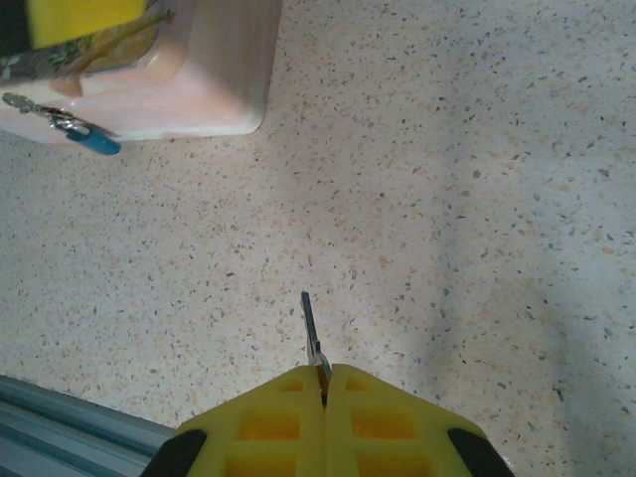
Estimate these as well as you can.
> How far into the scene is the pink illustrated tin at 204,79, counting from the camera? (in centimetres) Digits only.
19.1
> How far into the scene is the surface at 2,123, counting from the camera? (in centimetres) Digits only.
28.6
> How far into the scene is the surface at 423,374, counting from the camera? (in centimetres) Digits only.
18.2
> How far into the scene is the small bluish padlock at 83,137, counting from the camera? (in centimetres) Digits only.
25.8
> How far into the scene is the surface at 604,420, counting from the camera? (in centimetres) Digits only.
15.1
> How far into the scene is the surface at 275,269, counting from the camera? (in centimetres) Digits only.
22.4
